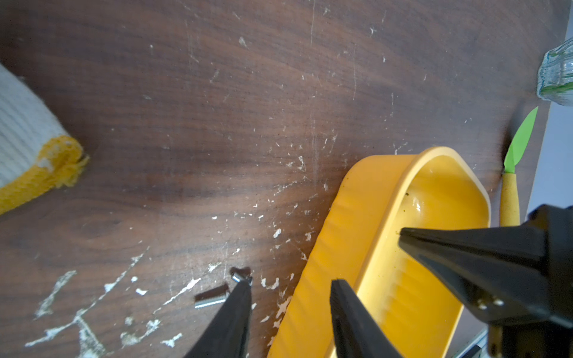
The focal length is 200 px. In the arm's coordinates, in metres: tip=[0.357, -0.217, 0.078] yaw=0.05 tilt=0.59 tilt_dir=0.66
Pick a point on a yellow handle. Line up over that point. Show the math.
Yellow handle: at (510, 219)
Spot straight below the gripper: (247, 237)
Offset right in the picture ~ 0.446 m
Offset up in the picture ~ -0.052 m, after correcting for the viewing angle (in raw pixels, the point is above the landing spot)
Picture right, in the arm's axes = (cos(yaw), sin(yaw)) = (cos(0.05), sin(0.05)) = (0.999, 0.050)
Picture up, in the arm's axes = (-sin(yaw), cos(yaw)) = (-0.050, 0.999)
Move = offset right * picture right + offset up * picture up = 0.446 * (0.999, 0.050) + (-0.052) * (-0.050, 0.999) = (0.448, -0.030) m
Target = tip + move = (0.357, -0.217) + (0.448, -0.030) = (0.805, -0.247) m
Length of the move = sqrt(0.448**2 + (-0.030)**2) = 0.449 m
Lined up before the move (within 0.02 m)? 0.449 >= 0.02, so no
